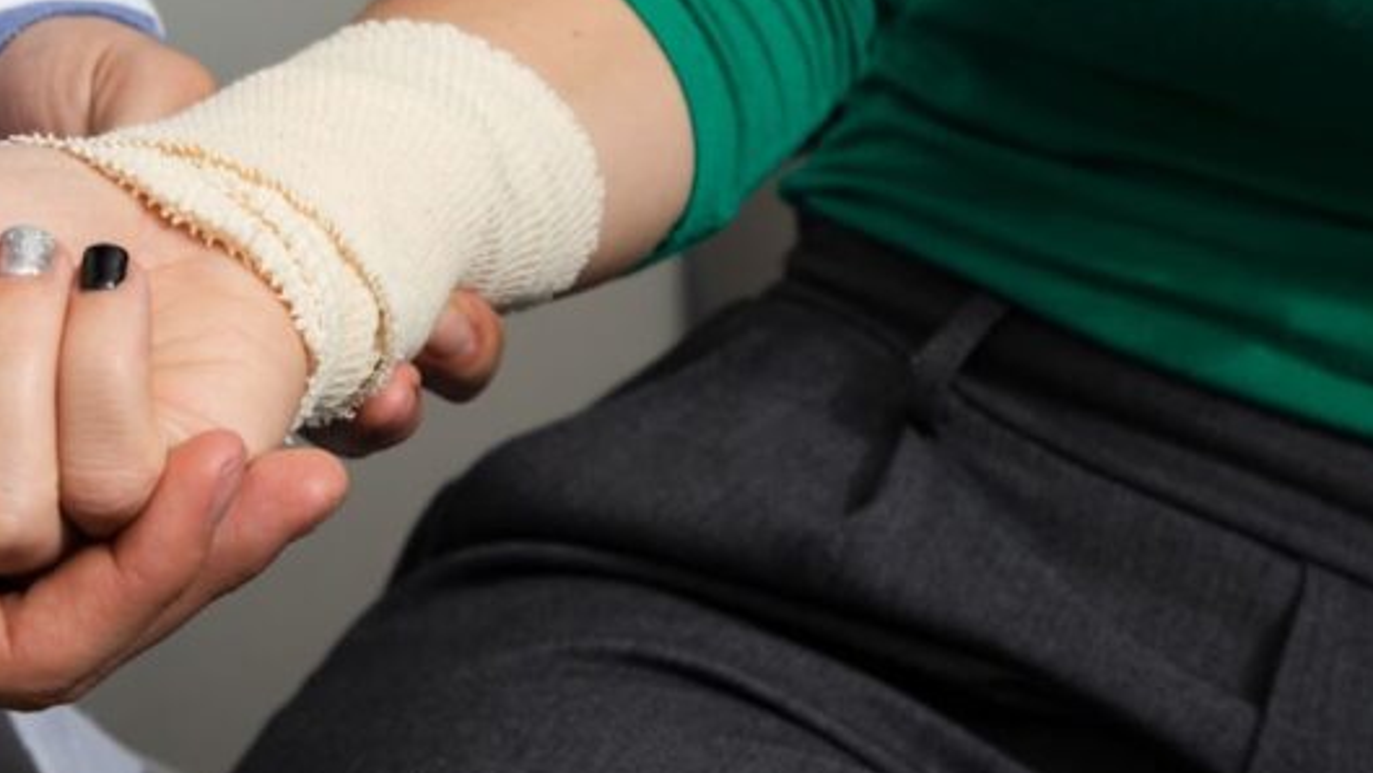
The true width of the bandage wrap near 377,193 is 7.9 centimeters.
